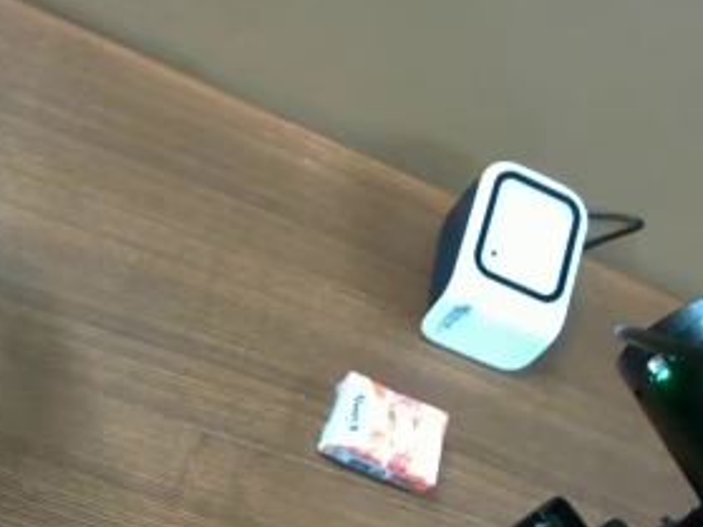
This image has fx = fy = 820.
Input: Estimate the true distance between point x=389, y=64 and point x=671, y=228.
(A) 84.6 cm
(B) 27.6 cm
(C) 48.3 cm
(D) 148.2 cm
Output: B
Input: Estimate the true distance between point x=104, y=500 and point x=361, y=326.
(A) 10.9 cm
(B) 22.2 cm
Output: B
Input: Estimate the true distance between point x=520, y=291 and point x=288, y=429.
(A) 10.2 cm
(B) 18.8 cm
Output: B
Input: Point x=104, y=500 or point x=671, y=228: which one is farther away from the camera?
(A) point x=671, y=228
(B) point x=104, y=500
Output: A
